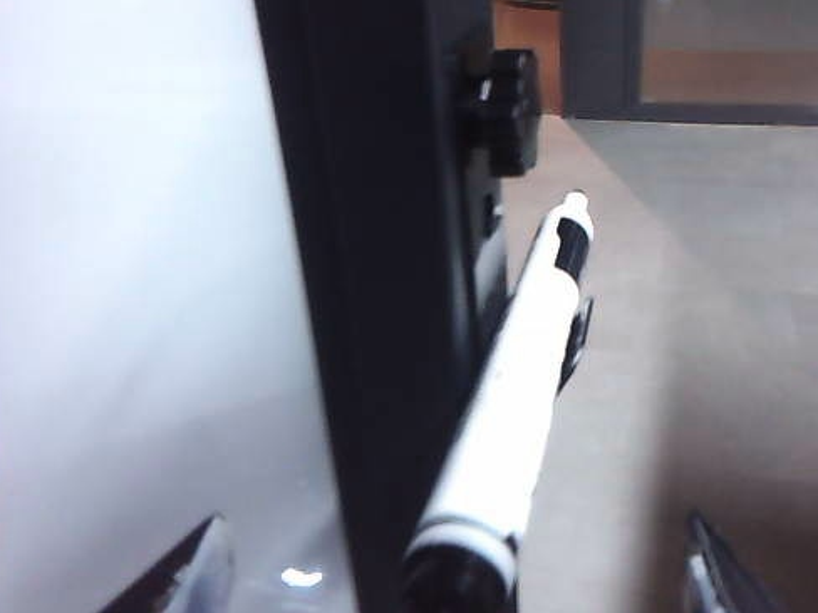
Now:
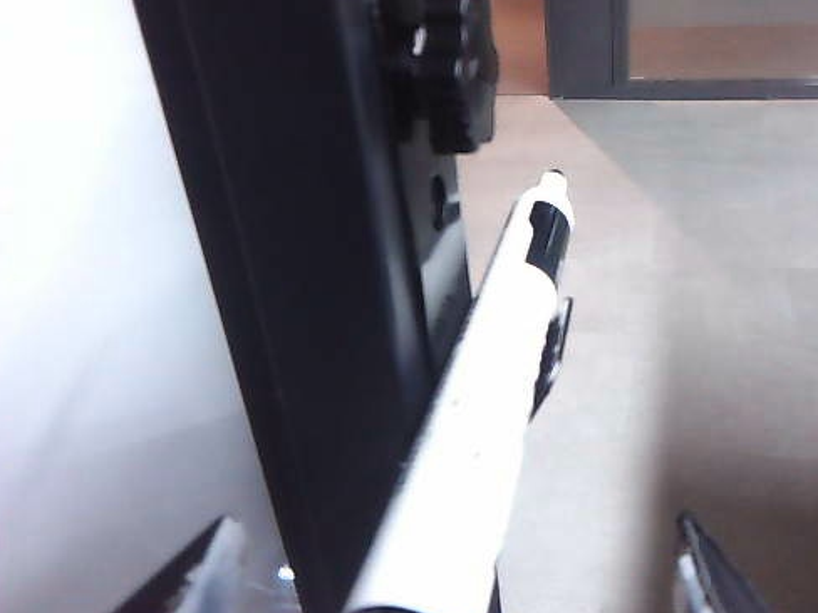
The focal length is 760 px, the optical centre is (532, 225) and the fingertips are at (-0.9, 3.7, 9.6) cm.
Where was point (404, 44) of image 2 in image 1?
[473, 91]
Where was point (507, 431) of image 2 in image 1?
[537, 401]
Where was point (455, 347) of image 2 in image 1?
[496, 334]
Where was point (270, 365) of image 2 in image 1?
[348, 344]
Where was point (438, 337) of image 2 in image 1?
[483, 324]
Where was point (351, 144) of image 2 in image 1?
[429, 167]
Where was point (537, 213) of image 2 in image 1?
[562, 227]
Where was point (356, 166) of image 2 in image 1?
[432, 184]
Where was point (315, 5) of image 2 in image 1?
[411, 63]
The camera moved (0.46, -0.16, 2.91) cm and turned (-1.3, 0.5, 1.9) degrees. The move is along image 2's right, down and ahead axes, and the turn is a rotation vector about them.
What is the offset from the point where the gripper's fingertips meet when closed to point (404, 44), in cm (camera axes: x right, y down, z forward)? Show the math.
Same point in image 1: (473, 91)
Lens distortion: small
With the camera's turn undone = (473, 91) rotated by (1.3, -0.5, -1.9) degrees = (461, 75)
Parallax in x = 461 - 404 = 57 px
Pixels from centre = 461 - 532 = -71 px
Depth = (focal length * move right - pixels from centre * move ahead) / parallax = (760 * 0.46 - (-71) * 2.91) / 57 = (349.6 - (-206.61)) / 57 = 556.21 / 57 = 9.8 cm
Right of the camera = (x - centre x) * depth / focal length = (404 - 532) * 9.8 / 760 = -1.7 cm
Down from the camera = (y - centre y) * depth / focal length = (44 - 225) * 9.8 / 760 = -2.3 cm
From the fingertips = (right, down, depth) - fingertips = (-1.7, -2.3, 9.8) - (-0.9, 3.7, 9.6) = (-0.8, -6.0, 0.2) cm
Between the fingers? no
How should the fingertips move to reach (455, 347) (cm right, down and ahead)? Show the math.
Same point in image 1: (496, 334)
Lens distortion: small
With the camera's turn undone = (496, 334) rotated by (1.3, -0.5, -1.9) degrees = (493, 318)
Parallax in x = 493 - 455 = 38 px
Pixels from centre = 493 - 532 = -39 px
Depth = (focal length * move right - pixels from centre * move ahead) / parallax = (760 * 0.46 - (-39) * 2.91) / 38 = (349.6 - (-113.49)) / 38 = 463.09 / 38 = 12.2 cm
Right of the camera = (x - centre x) * depth / focal length = (455 - 532) * 12.2 / 760 = -1.2 cm
Down from the camera = (y - centre y) * depth / focal length = (347 - 225) * 12.2 / 760 = 2.0 cm
From the fingertips = (right, down, depth) - fingertips = (-1.2, 2.0, 12.2) - (-0.9, 3.7, 9.6) = (-0.3, -1.7, 2.6) cm
Between the fingers? no
